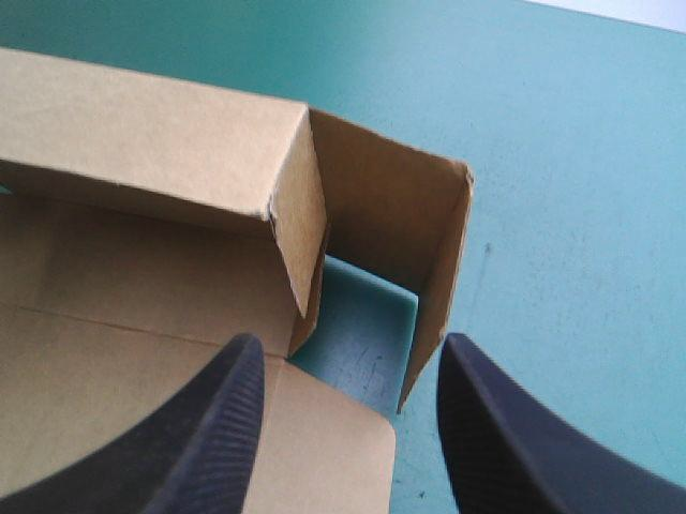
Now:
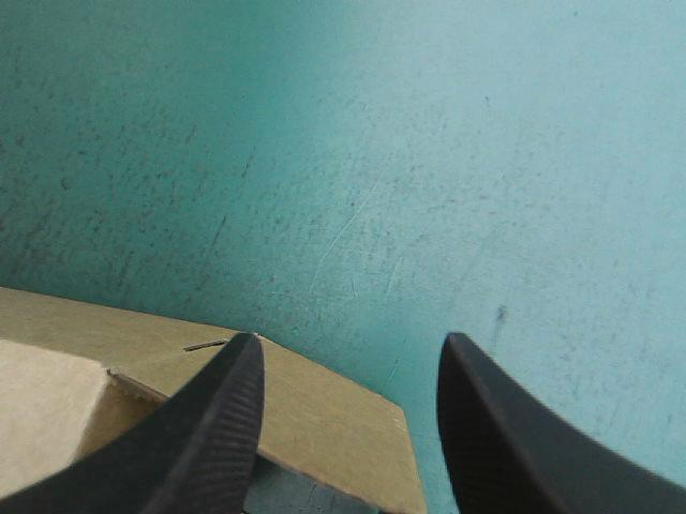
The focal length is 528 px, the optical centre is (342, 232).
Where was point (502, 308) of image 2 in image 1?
[488, 245]
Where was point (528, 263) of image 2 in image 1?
[505, 218]
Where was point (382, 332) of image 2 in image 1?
hidden
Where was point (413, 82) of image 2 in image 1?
[424, 116]
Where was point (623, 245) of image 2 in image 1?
[564, 211]
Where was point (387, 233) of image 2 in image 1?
hidden
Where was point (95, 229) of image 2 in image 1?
hidden
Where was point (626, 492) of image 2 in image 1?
on the gripper
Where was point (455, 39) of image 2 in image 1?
[449, 95]
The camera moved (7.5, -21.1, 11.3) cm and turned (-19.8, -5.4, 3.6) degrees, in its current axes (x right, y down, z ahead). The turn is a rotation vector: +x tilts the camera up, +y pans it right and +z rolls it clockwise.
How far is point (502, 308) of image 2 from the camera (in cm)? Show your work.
Same point in image 1: (488, 245)
Lens distortion: small
Corrected for the turn = (488, 245) rotated by (19.8, 5.4, -3.6) degrees = (548, 42)
Parallax in y = 42 - 308 = -266 px
Pixels from centre = 42 - 232 = -190 px
Depth = (focal length * move down - pixels from centre * move ahead) / parallax = (528 * (-21.1) - (-190) * 11.3) / (-266) = (-11140.8 - (-2147)) / (-266) = -8993.8 / (-266) = 33.8 cm
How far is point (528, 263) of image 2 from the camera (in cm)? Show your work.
Same point in image 1: (505, 218)
Lens distortion: small
Corrected for the turn = (505, 218) rotated by (19.8, 5.4, -3.6) degrees = (570, 8)
Parallax in y = 8 - 263 = -255 px
Pixels from centre = 8 - 232 = -224 px
Depth = (focal length * move down - pixels from centre * move ahead) / parallax = (528 * (-21.1) - (-224) * 11.3) / (-255) = (-11140.8 - (-2531.2)) / (-255) = -8609.6 / (-255) = 33.8 cm
